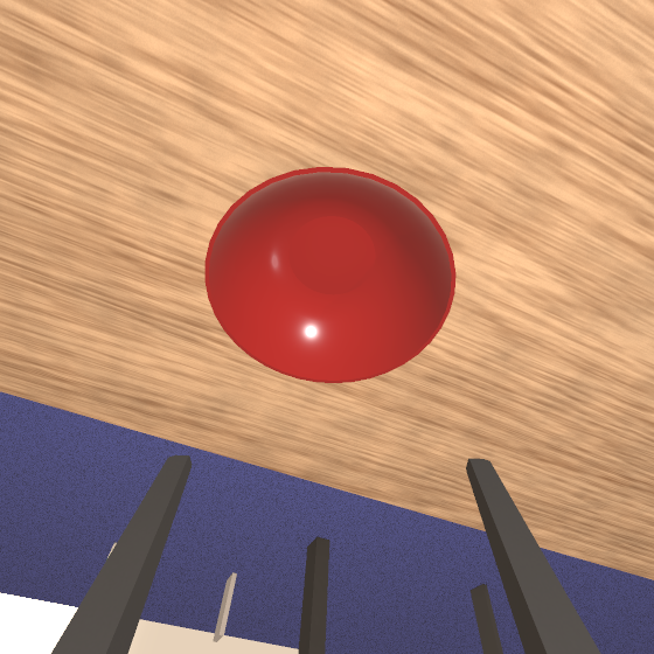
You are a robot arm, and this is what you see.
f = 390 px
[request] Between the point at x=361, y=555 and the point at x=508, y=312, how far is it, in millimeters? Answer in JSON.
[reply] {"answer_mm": 2626}
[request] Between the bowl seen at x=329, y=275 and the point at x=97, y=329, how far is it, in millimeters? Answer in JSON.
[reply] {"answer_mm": 245}
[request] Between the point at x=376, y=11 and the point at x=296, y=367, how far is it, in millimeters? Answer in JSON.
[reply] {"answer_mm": 250}
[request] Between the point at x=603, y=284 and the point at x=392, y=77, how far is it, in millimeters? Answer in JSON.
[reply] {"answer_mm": 243}
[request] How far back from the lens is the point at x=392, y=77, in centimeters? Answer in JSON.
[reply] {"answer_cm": 24.8}
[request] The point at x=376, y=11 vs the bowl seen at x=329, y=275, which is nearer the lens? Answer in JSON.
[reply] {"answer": "point at x=376, y=11"}
